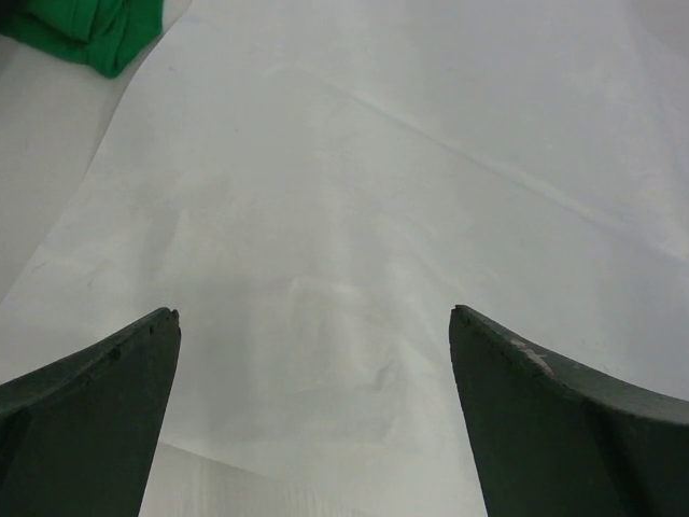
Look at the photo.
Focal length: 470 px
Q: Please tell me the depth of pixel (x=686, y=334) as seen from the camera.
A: Somewhere near 38.0 cm.
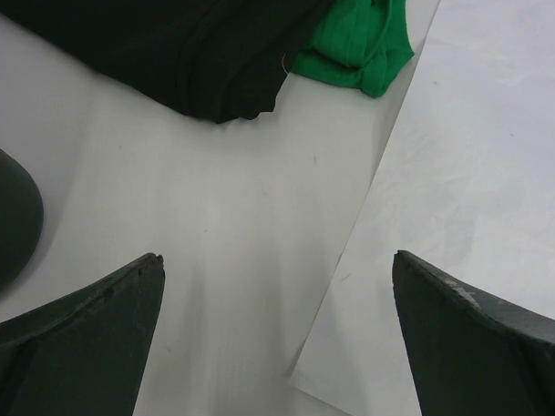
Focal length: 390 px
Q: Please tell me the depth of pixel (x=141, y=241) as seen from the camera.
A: Somewhere near 20.5 cm.
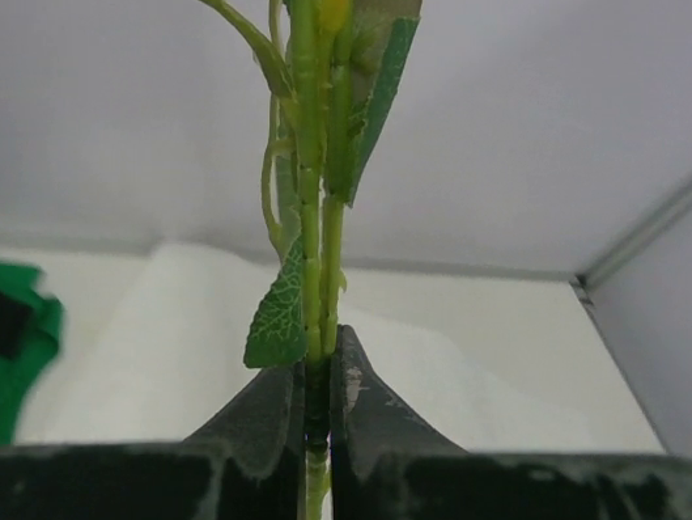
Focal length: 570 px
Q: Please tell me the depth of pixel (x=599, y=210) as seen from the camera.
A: Somewhere near 75.7 cm.
